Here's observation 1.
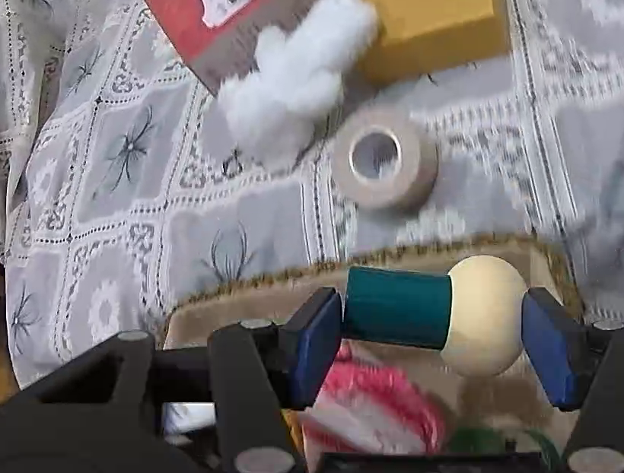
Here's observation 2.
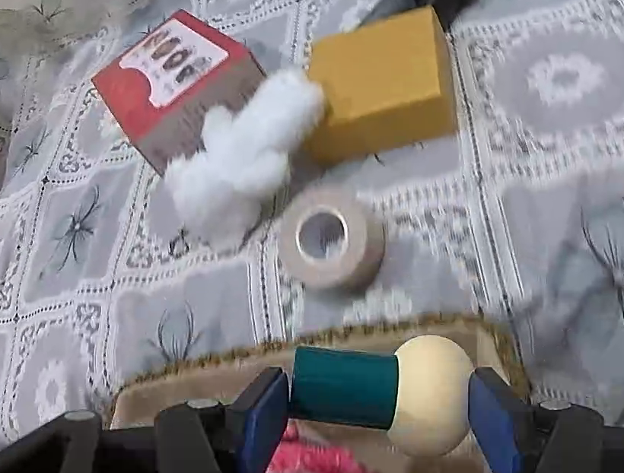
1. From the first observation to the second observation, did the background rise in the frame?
no
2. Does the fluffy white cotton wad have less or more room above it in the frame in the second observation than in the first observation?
more
